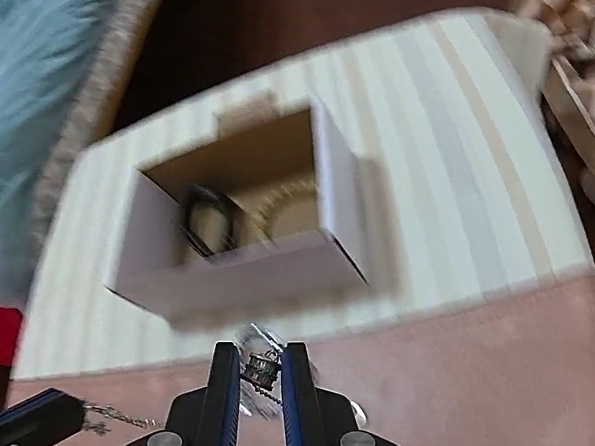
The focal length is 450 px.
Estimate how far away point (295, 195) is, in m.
0.37
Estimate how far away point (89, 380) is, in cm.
39.0
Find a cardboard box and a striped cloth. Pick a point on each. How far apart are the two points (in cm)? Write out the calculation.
Cardboard box: at (316, 248), depth ≈ 26.2 cm
Striped cloth: at (468, 209), depth ≈ 28.7 cm
Gap across the image ≈ 11.6 cm
Depth gap = 28.7 - 26.2 = 2.5 cm
Straight-line distance = √(gap across the image² + depth gap²) = √(11.6² + 2.5²) = 11.9 cm
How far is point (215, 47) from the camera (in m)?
1.50
